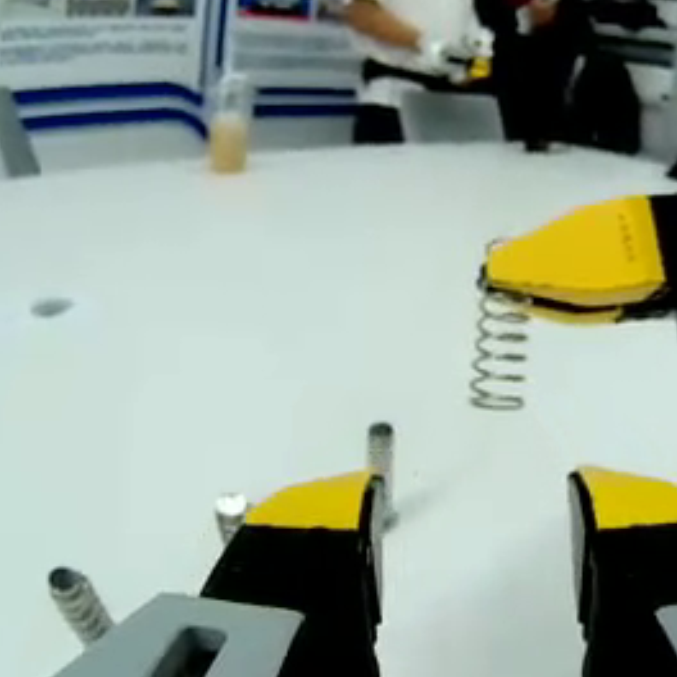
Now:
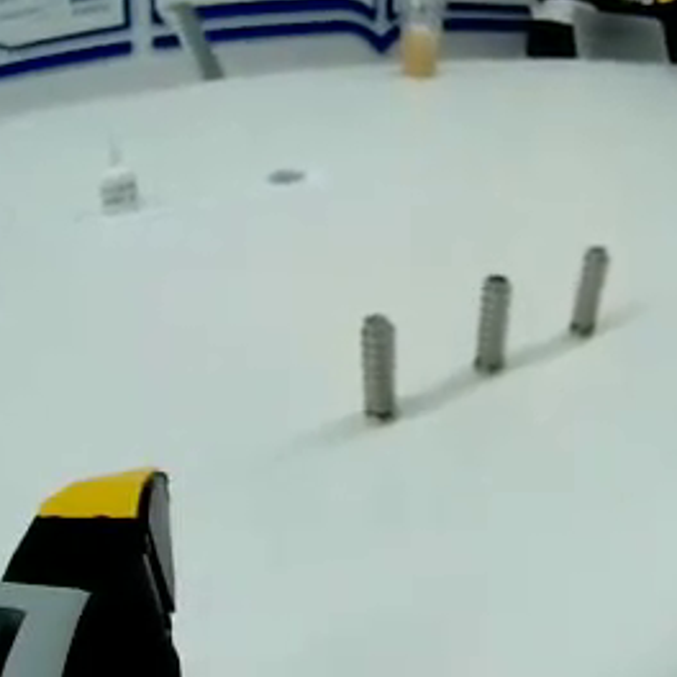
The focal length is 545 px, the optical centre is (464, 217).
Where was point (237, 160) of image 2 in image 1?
[5, 282]
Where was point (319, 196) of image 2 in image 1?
[80, 331]
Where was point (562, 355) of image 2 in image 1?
hidden
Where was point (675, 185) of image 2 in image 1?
hidden
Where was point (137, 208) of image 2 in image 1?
out of view
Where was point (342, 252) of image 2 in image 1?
[87, 417]
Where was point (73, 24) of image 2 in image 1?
out of view
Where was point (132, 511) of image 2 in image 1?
on the gripper
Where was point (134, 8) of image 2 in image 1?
out of view
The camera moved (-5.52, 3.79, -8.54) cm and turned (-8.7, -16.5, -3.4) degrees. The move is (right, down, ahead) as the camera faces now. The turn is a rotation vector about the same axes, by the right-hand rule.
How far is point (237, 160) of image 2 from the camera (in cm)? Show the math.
In image 1: (5, 282)
Lens distortion: too large to triangulate
Estimated depth: about 57.4 cm
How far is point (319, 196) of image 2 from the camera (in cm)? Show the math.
In image 1: (80, 331)
Lens distortion: too large to triangulate
Estimated depth: about 49.7 cm
